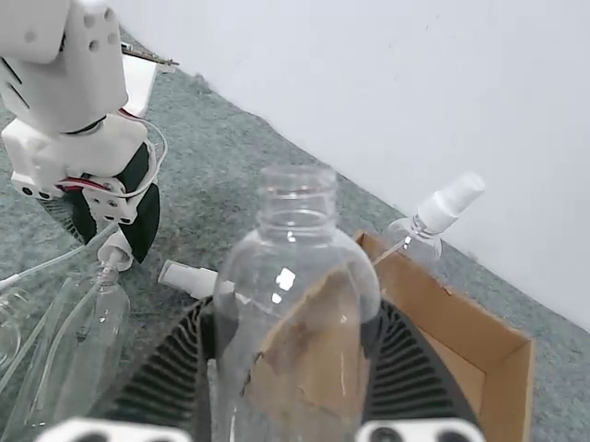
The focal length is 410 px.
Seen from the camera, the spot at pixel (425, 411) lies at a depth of 8 cm.
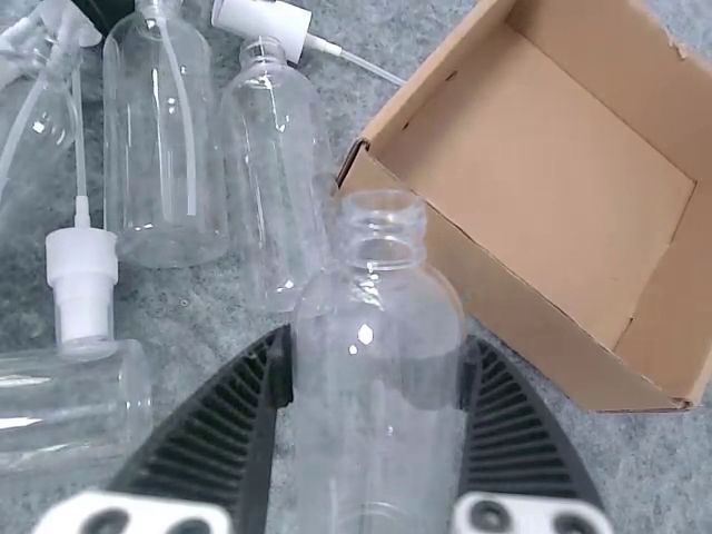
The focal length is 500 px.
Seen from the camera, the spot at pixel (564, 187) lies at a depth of 27 cm.
